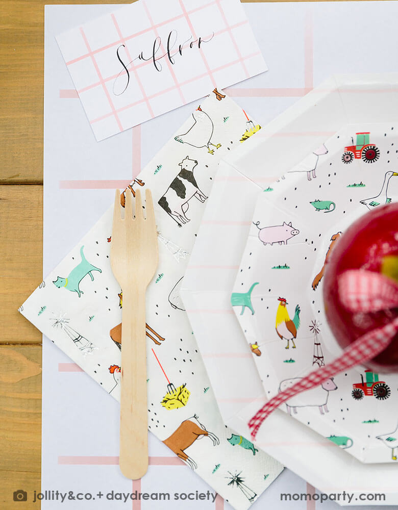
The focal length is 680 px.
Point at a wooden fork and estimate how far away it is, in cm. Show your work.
Position in the image: (133, 324)
Endpoints: (133, 479), (137, 191)
Size in the image = √((137 − 133)² + (479 − 191)²) = 288 px
True size ≈ 15.8 cm
Distance = focal length × true size / size in the image = 680 × 15.8 / 288 = 37.3 cm
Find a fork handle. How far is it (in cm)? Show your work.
Position in the image: (134, 386)
Endpoints: (132, 478), (134, 285)
Size in the image = √((134 − 132)² + (478 − 285)²) = 193 px
True size ≈ 10.6 cm
Distance = focal length × true size / size in the image = 680 × 10.6 / 193 = 37.3 cm
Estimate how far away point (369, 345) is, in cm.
29.1
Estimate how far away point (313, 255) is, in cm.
35.9
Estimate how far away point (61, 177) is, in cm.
38.7
